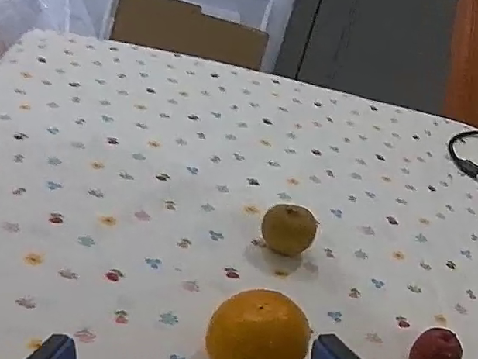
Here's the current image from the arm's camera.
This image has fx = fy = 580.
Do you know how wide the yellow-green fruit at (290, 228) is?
Around 2.8 cm, I'd say.
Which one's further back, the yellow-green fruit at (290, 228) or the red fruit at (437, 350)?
The yellow-green fruit lies farther out.
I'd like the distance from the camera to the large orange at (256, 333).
I'd estimate 20.7 cm.
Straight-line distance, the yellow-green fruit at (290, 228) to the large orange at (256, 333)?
Close to 9.1 cm.
